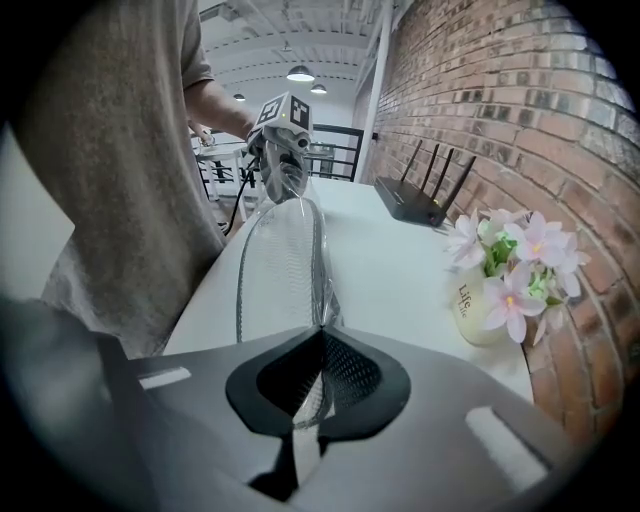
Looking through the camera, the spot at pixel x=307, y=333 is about 9.8 cm away.
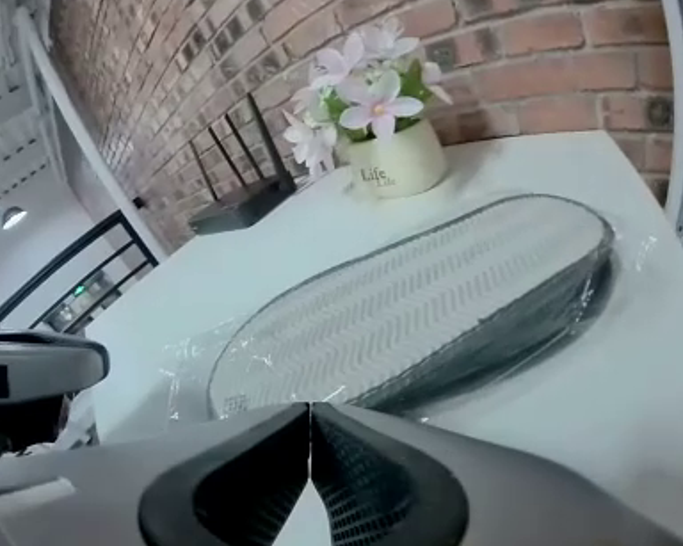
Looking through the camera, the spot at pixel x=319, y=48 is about 41.8 cm away.
